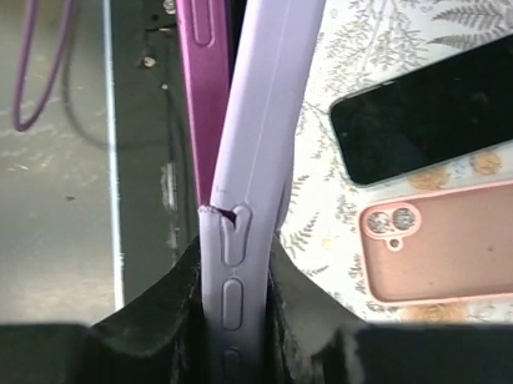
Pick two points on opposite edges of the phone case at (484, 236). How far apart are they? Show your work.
Physical span ≈ 7.4 cm
Opposite edges: (477, 186), (493, 296)
Span in the image = √((493 − 477)² + (296 − 186)²) = 111 px
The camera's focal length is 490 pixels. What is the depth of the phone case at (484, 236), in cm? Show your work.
Distance = focal length × physical span / span in the image = 490 × 7.4 / 111 = 32.7 cm
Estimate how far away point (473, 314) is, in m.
0.332
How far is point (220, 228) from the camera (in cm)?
8.2
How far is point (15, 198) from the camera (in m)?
0.509
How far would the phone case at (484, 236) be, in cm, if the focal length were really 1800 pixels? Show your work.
Distance = focal length × physical span / span in the image = 1800 × 7.4 / 111 = 120.0 cm
